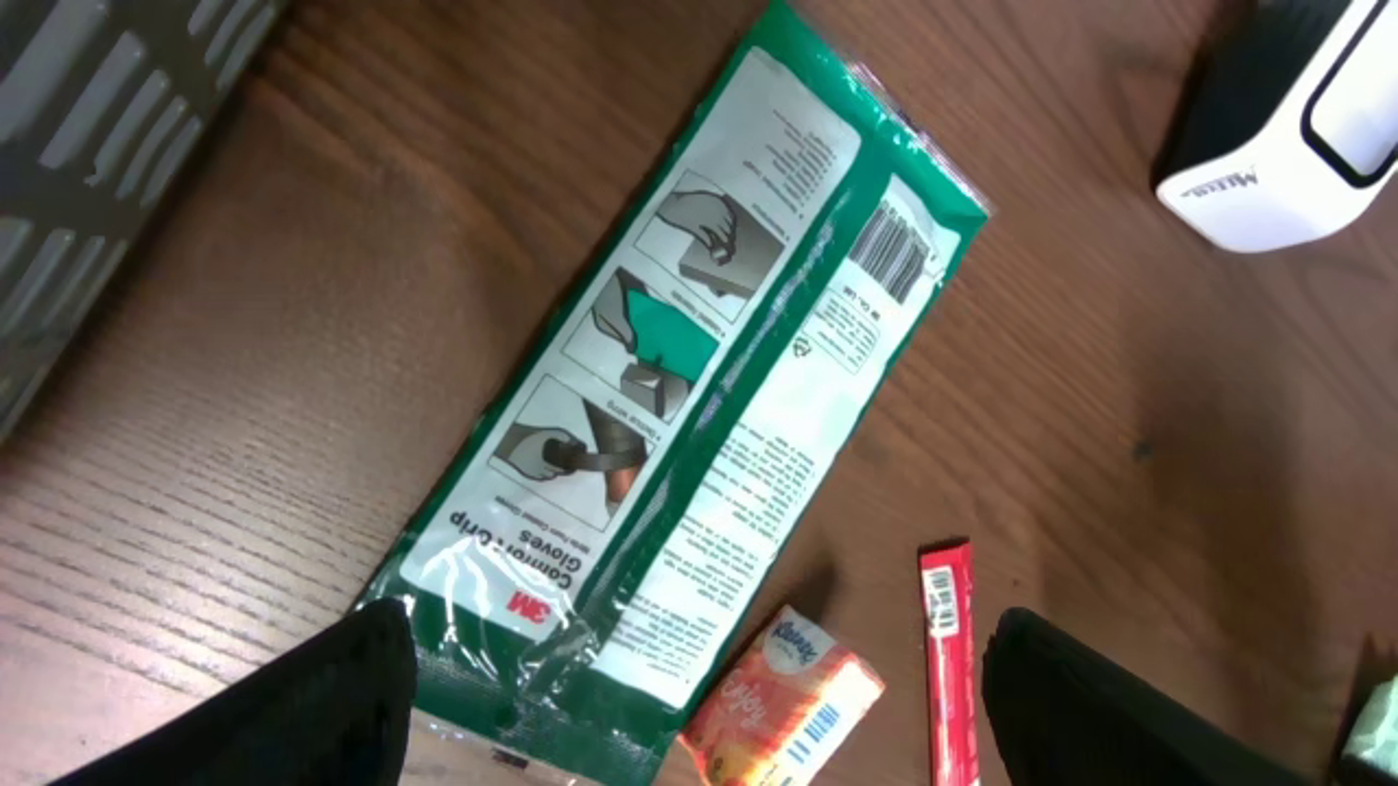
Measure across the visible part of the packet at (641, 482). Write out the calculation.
Actual size ≈ 30.1 cm
Endpoints: (475, 732), (891, 109)
Apparent size = √((891 − 475)² + (732 − 109)²) = 749 px
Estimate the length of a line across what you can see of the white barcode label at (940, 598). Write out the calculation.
Actual size ≈ 3.3 cm
Endpoints: (937, 568), (945, 635)
Apparent size = √((945 − 937)² + (635 − 568)²) = 67 px
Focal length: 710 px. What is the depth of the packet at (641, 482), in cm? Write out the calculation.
Depth = focal length × actual size ÷ apparent size = 710 × 30.1 ÷ 749 = 28.5 cm
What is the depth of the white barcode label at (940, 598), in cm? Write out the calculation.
Depth = focal length × actual size ÷ apparent size = 710 × 3.3 ÷ 67 = 35.0 cm
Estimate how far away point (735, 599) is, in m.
0.295
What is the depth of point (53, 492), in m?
0.216
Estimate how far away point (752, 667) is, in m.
0.296
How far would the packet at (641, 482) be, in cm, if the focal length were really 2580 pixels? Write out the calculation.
Depth = focal length × actual size ÷ apparent size = 2580 × 30.1 ÷ 749 = 103.7 cm
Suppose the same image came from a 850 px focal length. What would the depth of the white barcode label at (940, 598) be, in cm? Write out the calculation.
Depth = focal length × actual size ÷ apparent size = 850 × 3.3 ÷ 67 = 41.9 cm
